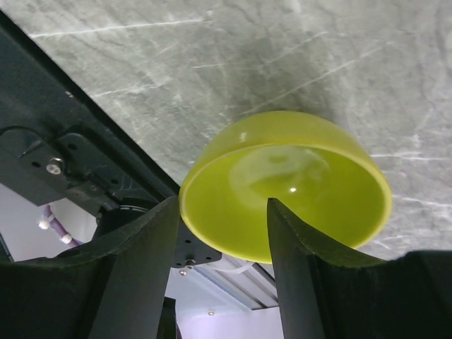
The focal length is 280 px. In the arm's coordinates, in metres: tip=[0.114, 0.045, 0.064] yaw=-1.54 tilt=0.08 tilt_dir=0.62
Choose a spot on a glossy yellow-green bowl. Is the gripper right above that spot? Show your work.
Glossy yellow-green bowl: at (304, 176)
Spot straight below the gripper: (228, 134)
Offset right in the image ≈ 0.054 m
Offset up in the image ≈ -0.027 m
Image right, in the arm's axes = (cos(yaw), sin(yaw)) = (cos(-1.54), sin(-1.54)) = (0.031, -1.000)
Image up, in the arm's axes = (-sin(yaw), cos(yaw)) = (1.000, 0.031)
Move = offset right × image right + offset up × image up = 0.054 × (0.031, -1.000) + (-0.027) × (1.000, 0.031) = (-0.025, -0.055) m
New position = tip + move = (0.114, 0.045) + (-0.025, -0.055) = (0.089, -0.010) m
Length of the move = √((-0.025)² + (-0.055)²) = 0.060 m
Lined up (within 0.02 m)? 0.060 ≥ 0.02, so no
